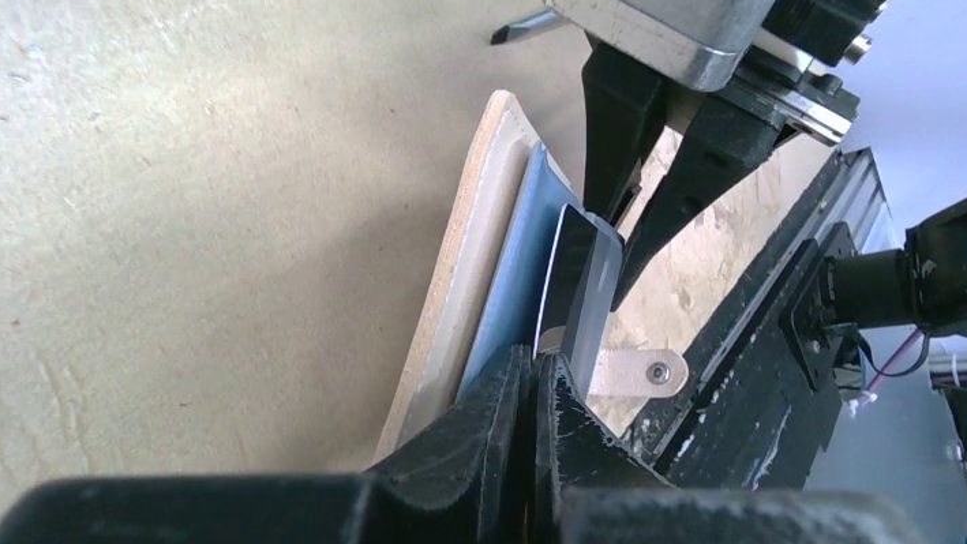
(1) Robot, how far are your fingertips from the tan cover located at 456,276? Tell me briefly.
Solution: About 39 millimeters straight-line.
